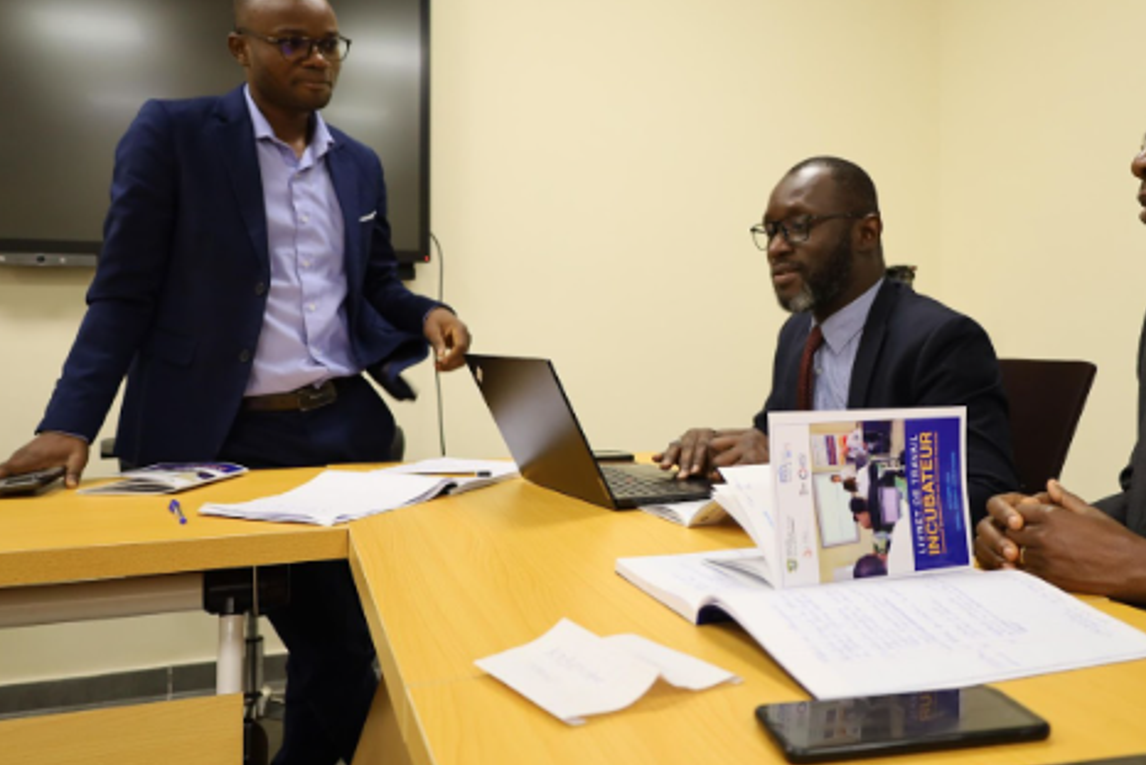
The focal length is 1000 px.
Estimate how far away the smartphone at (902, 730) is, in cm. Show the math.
Opposite edges: (769, 736), (1035, 714)
Actual size across the view ≈ 18.0 cm
Apparent size = √((1035 - 769)² + (736 - 714)²) = 267 px
Depth = focal length · actual size / apparent size = 1000 · 18.0 / 267 = 67.4 cm
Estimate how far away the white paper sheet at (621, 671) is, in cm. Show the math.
Opposite edges: (475, 663), (735, 680)
Actual size across the view ≈ 20.6 cm
Apparent size = √((735 - 475)² + (680 - 663)²) = 261 px
Depth = focal length · actual size / apparent size = 1000 · 20.6 / 261 = 78.9 cm
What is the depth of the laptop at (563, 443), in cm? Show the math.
Opposite edges: (466, 355), (663, 504)
Actual size across the view ≈ 39.4 cm
Apparent size = √((663 - 466)² + (504 - 355)²) = 247 px
Depth = focal length · actual size / apparent size = 1000 · 39.4 / 247 = 159.5 cm
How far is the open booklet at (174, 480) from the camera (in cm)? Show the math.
Opposite edges: (81, 490), (247, 470)
Actual size across the view ≈ 28.4 cm
Apparent size = √((247 - 81)² + (490 - 470)²) = 167 px
Depth = focal length · actual size / apparent size = 1000 · 28.4 / 167 = 170.1 cm
